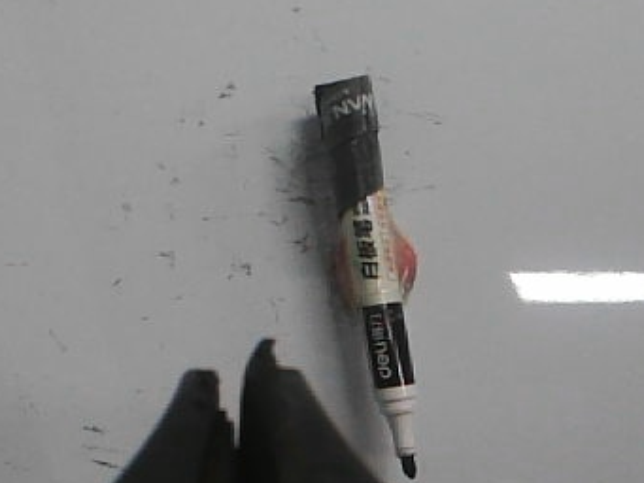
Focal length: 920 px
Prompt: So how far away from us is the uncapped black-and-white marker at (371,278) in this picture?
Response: 32 cm

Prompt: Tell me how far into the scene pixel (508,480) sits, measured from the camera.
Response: 34 cm

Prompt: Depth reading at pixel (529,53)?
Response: 36 cm

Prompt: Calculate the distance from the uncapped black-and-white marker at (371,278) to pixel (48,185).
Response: 13 cm

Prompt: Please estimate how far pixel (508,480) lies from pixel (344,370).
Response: 7 cm

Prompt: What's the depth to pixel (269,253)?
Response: 35 cm

